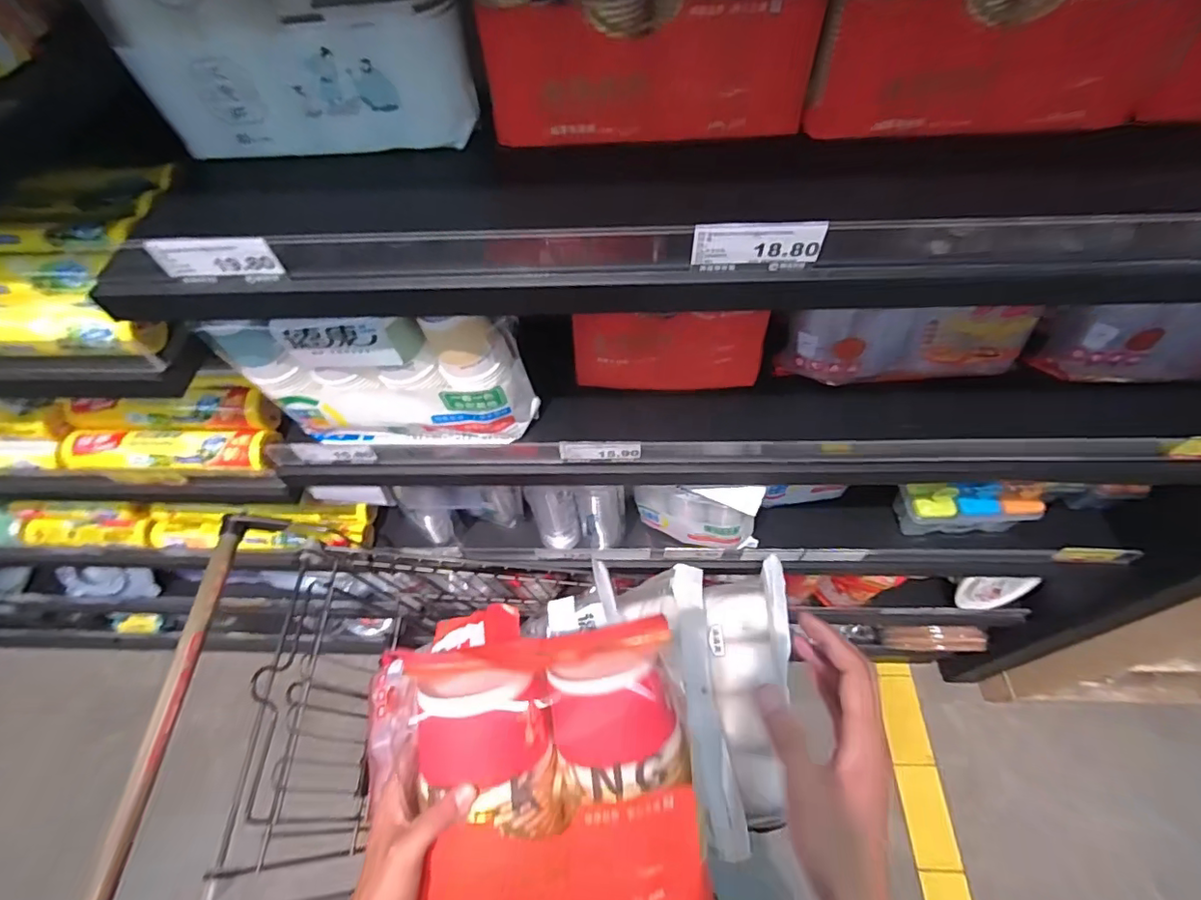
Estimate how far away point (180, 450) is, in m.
0.685
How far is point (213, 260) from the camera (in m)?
0.420
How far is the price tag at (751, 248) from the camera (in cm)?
40.5
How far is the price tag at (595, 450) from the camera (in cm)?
63.6
